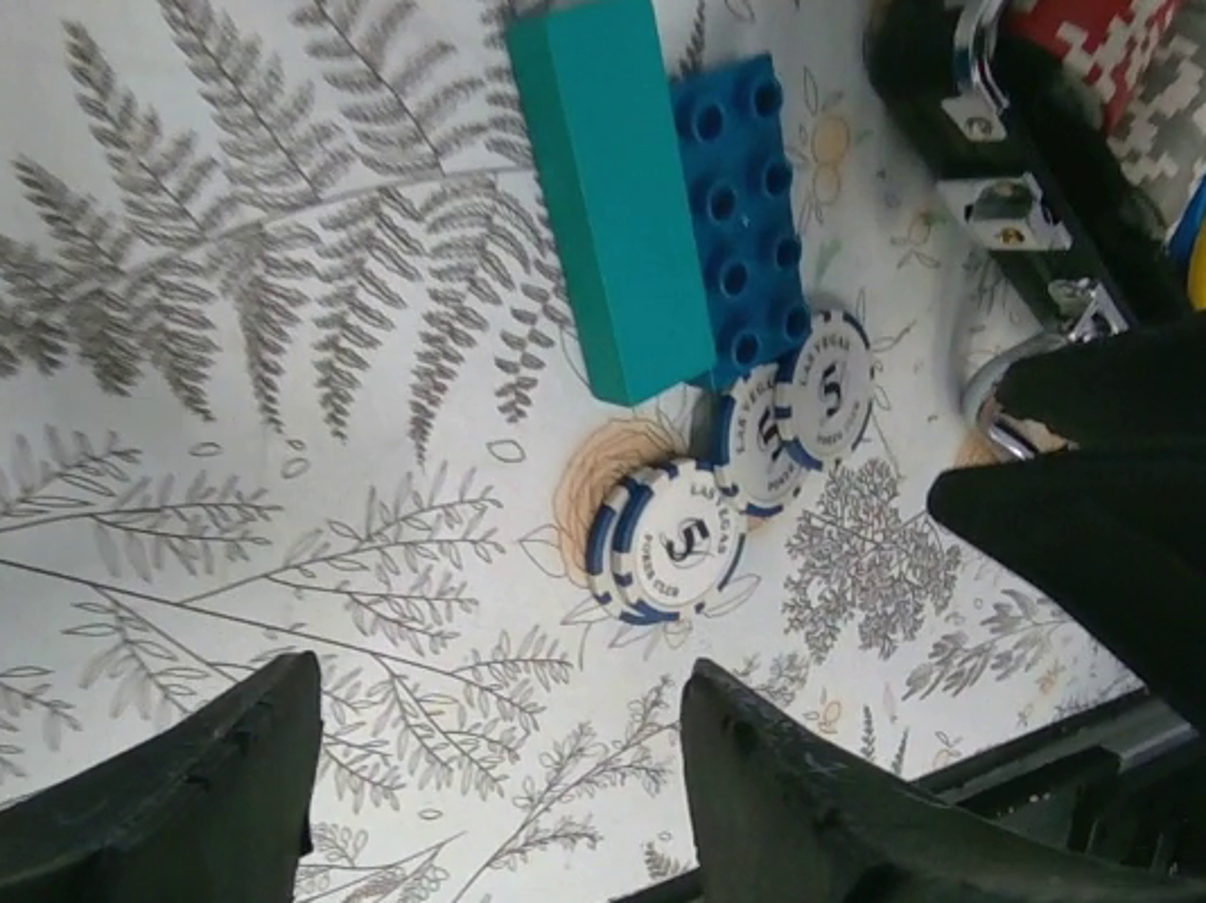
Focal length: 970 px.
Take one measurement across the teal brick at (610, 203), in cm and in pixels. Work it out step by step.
True size ≈ 2.8 cm
Edges: (549, 218), (685, 186)
Size in pixels = √((685 − 549)² + (218 − 186)²) = 140 px
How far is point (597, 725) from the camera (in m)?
0.242
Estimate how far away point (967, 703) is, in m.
0.338
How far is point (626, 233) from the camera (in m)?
0.189
